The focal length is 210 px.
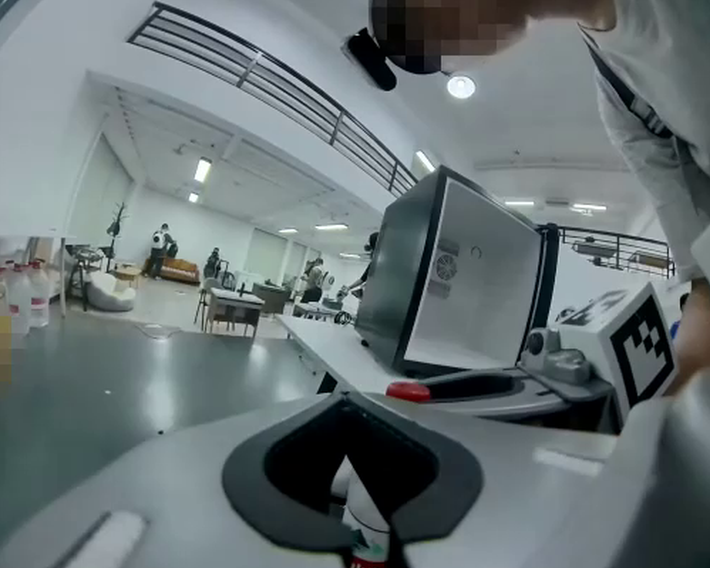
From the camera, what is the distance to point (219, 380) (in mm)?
1425

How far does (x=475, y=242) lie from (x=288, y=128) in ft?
9.11

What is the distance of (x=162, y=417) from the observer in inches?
31.95

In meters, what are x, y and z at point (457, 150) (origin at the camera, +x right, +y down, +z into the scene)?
(3.113, -4.020, 5.562)

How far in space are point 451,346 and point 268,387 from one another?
5.011 feet

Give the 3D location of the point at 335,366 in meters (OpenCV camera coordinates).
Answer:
(-0.039, 0.166, 0.413)

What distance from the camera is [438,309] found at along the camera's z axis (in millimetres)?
695

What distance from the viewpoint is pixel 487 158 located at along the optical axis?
550.4 cm

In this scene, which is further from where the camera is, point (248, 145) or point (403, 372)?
point (248, 145)

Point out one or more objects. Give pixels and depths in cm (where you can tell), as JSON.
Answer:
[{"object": "labelled bottle", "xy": [364, 545]}, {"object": "fridge", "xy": [443, 286], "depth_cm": 69.9}]

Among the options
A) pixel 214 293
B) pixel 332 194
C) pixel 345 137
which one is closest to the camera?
pixel 214 293

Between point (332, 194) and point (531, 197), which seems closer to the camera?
point (332, 194)

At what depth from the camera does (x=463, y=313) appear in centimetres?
70.9

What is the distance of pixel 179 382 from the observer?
3.910 feet

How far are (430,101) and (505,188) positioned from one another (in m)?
4.34

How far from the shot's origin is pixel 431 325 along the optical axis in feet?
2.27

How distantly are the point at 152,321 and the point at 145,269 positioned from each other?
4153mm

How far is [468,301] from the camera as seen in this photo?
71.5cm
